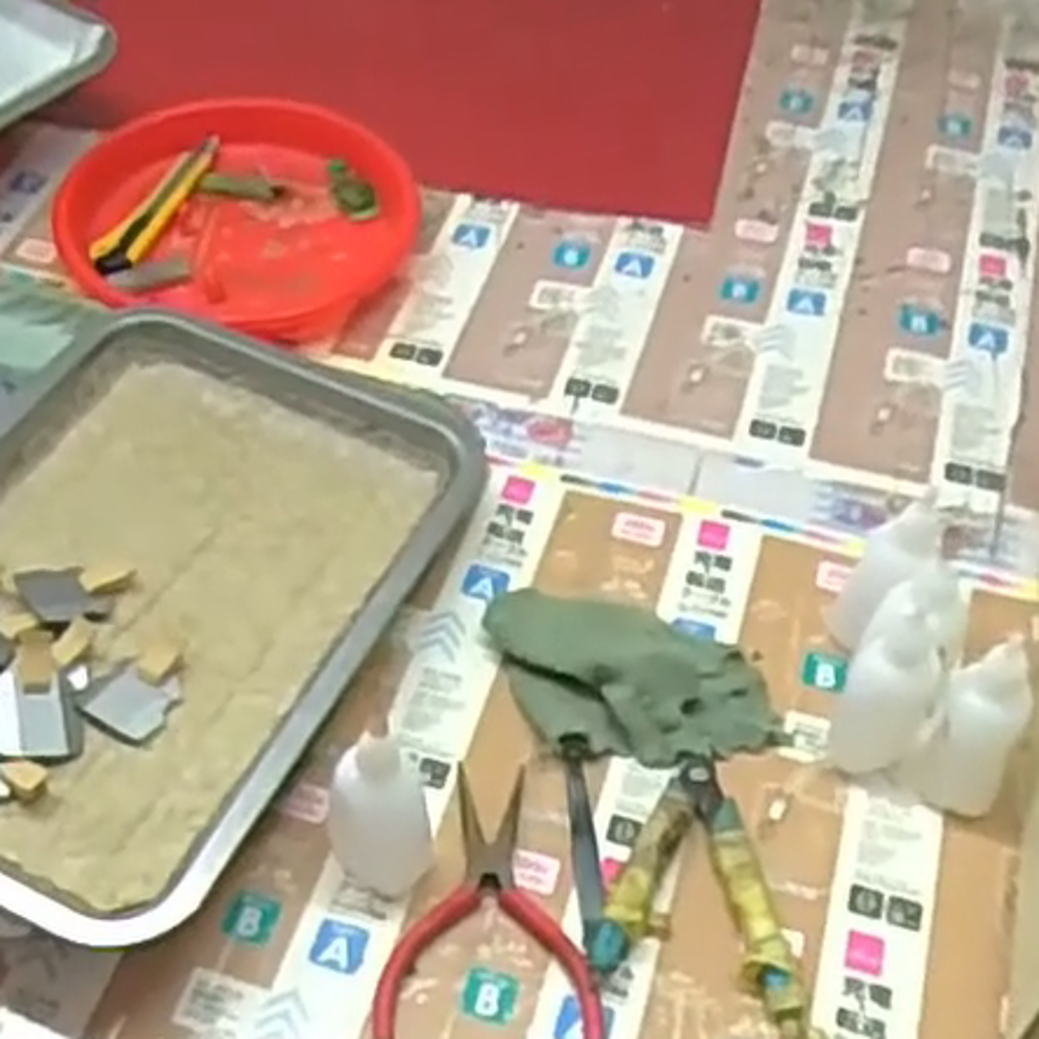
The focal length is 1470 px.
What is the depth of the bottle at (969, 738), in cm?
57.5
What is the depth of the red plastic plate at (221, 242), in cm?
85.0
